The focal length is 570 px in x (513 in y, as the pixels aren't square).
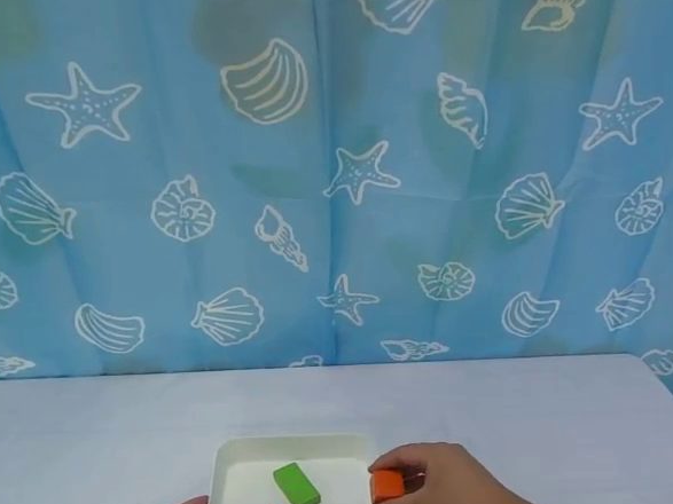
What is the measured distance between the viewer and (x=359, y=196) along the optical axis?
0.723 metres

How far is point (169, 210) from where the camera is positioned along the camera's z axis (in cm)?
70.2

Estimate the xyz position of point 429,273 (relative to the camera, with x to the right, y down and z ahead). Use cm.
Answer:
(12.7, 3.3, 77.0)

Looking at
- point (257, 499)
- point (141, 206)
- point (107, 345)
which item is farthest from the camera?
point (107, 345)

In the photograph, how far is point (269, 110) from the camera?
64.7 cm

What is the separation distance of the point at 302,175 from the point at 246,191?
7.3 cm

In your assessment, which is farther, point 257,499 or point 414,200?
point 414,200

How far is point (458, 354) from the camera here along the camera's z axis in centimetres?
86.3

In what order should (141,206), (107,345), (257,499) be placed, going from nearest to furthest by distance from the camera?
(257,499) < (141,206) < (107,345)

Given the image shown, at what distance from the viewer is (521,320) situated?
83.6 centimetres

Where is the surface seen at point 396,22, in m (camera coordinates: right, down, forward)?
(0.064, -0.263, 0.618)

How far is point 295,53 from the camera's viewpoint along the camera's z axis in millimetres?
617

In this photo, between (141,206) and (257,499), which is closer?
(257,499)

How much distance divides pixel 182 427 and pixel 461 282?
0.425 m

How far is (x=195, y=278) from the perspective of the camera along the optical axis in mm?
749

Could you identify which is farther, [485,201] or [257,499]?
[485,201]

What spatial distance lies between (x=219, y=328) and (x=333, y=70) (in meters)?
0.403

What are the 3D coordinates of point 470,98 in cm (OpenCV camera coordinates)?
(15.1, -19.0, 65.2)

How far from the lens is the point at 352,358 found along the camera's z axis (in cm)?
84.5

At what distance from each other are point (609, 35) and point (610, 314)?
0.439m

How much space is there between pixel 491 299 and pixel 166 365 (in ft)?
1.580

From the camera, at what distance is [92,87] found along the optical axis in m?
0.615

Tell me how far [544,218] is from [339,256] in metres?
0.281
